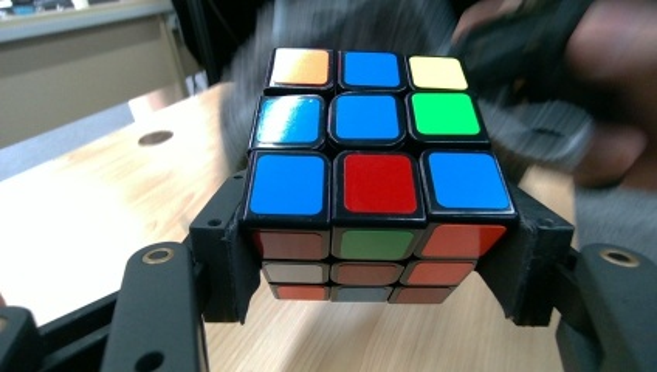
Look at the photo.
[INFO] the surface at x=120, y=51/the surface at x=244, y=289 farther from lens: the surface at x=120, y=51
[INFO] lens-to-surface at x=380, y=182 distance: 7.7 centimeters
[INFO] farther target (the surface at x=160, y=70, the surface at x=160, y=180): the surface at x=160, y=70
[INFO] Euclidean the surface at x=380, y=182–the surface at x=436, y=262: 2.9 centimeters
